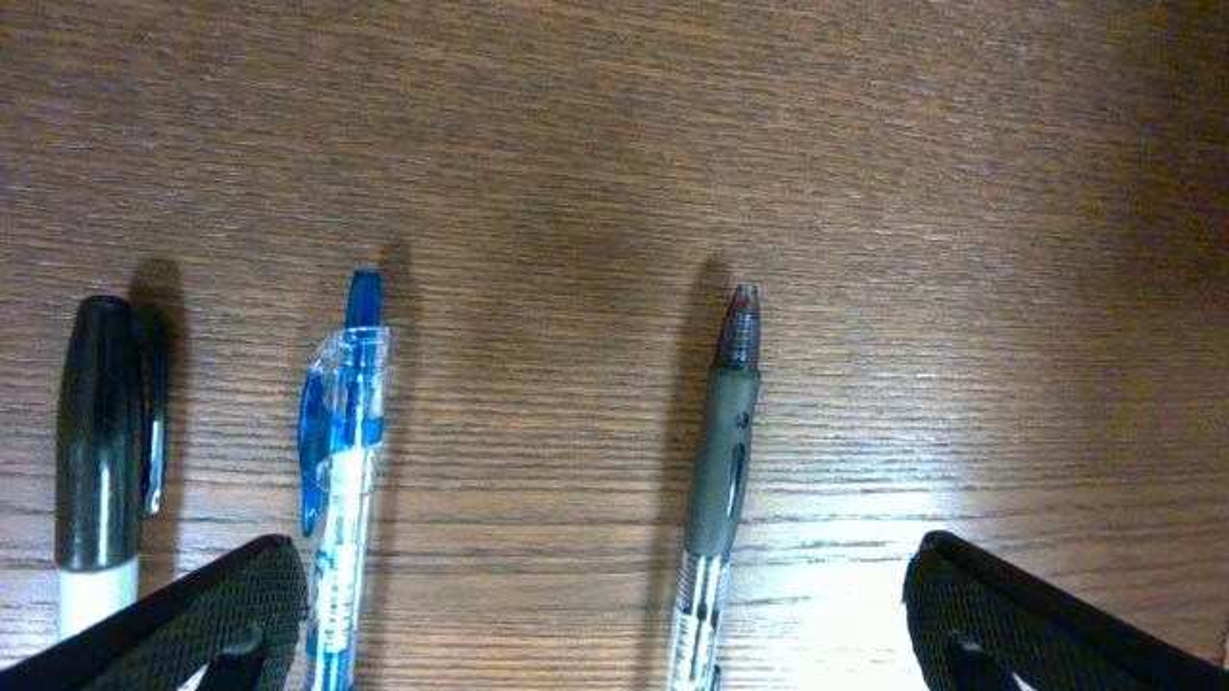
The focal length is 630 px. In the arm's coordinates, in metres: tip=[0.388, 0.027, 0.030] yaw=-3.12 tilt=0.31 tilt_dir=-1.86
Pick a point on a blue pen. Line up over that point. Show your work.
Blue pen: at (340, 461)
Going straight down, the gripper lands at: (593, 473)
Gap right in the image ≈ -0.049 m
Gap up in the image ≈ 0.007 m
Image right, in the arm's axes = (cos(yaw), sin(yaw)) = (cos(-3.12), sin(-3.12)) = (-1.000, -0.022)
Image up, in the arm's axes = (-sin(yaw), cos(yaw)) = (0.022, -1.000)
Move = gap right × image right + gap up × image up = -0.049 × (-1.000, -0.022) + 0.007 × (0.022, -1.000) = (0.049, -0.006) m
Target = tip + move = (0.388, 0.027) + (0.049, -0.006) = (0.437, 0.021) m
Distance to move = √(0.049² + (-0.006)²) = 0.049 m
Lined up before moving (within 0.02 m)? 0.049 ≥ 0.02, so no
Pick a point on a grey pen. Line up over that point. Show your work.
Grey pen: at (724, 452)
Going straight down, the gripper lands at: (593, 473)
Gap right in the image ≈ 0.026 m
Gap up in the image ≈ 0.007 m
Image right, in the arm's axes = (cos(yaw), sin(yaw)) = (cos(-3.12), sin(-3.12)) = (-1.000, -0.022)
Image up, in the arm's axes = (-sin(yaw), cos(yaw)) = (0.022, -1.000)
Move = gap right × image right + gap up × image up = 0.026 × (-1.000, -0.022) + 0.007 × (0.022, -1.000) = (-0.026, -0.008) m
Target = tip + move = (0.388, 0.027) + (-0.026, -0.008) = (0.362, 0.019) m
Distance to move = √((-0.026)² + (-0.008)²) = 0.027 m
Lined up before moving (within 0.02 m)? 0.027 ≥ 0.02, so no
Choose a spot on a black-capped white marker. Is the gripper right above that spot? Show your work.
Black-capped white marker: at (95, 452)
Going straight down, the gripper lands at: (593, 473)
Gap right in the image ≈ -0.090 m
Gap up in the image ≈ 0.011 m
Image right, in the arm's axes = (cos(yaw), sin(yaw)) = (cos(-3.12), sin(-3.12)) = (-1.000, -0.022)
Image up, in the arm's axes = (-sin(yaw), cos(yaw)) = (0.022, -1.000)
Move = gap right × image right + gap up × image up = -0.090 × (-1.000, -0.022) + 0.011 × (0.022, -1.000) = (0.090, -0.009) m
Target = tip + move = (0.388, 0.027) + (0.090, -0.009) = (0.478, 0.018) m
Distance to move = √(0.090² + (-0.009)²) = 0.090 m
Lined up (within 0.02 m)? 0.090 ≥ 0.02, so no
